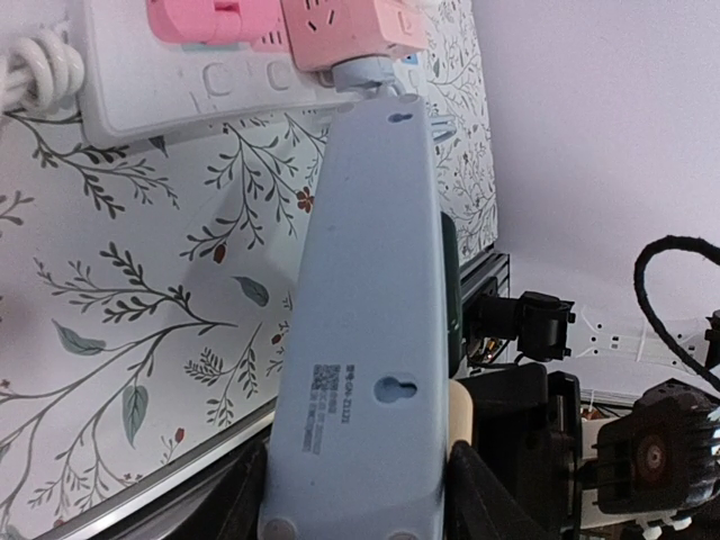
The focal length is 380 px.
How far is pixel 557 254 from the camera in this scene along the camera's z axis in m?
0.67

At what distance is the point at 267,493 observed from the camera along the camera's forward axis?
0.256 feet

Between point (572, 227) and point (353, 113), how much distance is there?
63.5 centimetres

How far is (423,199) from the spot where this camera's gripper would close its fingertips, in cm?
8.0

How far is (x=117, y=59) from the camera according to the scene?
11.8 centimetres

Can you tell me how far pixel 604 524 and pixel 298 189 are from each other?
25.7 centimetres

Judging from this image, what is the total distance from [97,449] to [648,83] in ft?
2.68

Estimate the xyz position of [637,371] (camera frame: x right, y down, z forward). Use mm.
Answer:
(561, 214, 605)

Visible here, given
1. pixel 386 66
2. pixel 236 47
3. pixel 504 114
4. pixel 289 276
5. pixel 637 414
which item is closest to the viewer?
pixel 637 414

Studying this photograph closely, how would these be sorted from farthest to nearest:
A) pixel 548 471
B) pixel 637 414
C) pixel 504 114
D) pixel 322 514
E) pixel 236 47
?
1. pixel 504 114
2. pixel 236 47
3. pixel 548 471
4. pixel 637 414
5. pixel 322 514

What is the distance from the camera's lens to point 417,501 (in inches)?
2.83

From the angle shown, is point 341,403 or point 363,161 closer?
point 341,403

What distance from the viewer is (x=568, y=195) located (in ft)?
2.05

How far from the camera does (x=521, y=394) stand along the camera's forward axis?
0.489ft

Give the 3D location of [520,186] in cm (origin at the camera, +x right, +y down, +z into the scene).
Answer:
(31.0, -14.9, 67.1)

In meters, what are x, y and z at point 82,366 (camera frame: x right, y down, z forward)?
(-0.124, 0.046, 0.140)

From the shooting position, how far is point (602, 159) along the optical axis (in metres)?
0.57

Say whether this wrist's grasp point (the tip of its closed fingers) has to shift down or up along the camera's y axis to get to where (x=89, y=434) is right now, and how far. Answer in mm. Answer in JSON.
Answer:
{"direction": "down", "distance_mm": 28}

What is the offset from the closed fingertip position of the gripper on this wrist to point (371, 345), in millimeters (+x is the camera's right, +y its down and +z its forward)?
(3, -32, 2)

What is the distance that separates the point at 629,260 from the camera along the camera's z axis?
59.5cm

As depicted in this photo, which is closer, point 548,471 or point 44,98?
point 44,98

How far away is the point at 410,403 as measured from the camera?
85mm

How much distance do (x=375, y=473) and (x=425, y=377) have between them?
2.5cm

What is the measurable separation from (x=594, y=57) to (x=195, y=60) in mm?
673

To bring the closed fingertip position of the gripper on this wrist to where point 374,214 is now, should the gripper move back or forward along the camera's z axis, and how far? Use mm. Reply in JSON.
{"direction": "forward", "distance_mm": 26}

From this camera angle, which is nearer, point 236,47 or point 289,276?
point 236,47

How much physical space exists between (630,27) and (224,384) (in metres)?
0.78
